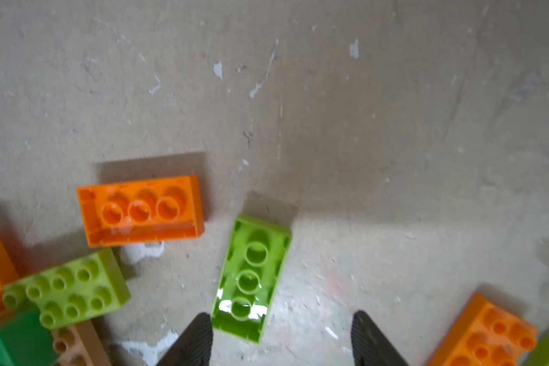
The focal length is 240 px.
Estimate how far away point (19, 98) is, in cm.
13.7
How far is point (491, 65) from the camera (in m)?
0.119
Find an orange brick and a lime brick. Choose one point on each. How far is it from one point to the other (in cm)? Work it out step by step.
Orange brick: pixel (488, 337), depth ≈ 13.0 cm
Lime brick: pixel (80, 290), depth ≈ 13.1 cm
Offset in the image plane ≈ 22.6 cm
Depth offset = 13.1 - 13.0 = 0.1 cm
Total distance = sqrt(offset in the image plane^2 + depth offset^2) = sqrt(22.6^2 + 0.1^2) = 22.6 cm
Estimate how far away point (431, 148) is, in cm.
12.7
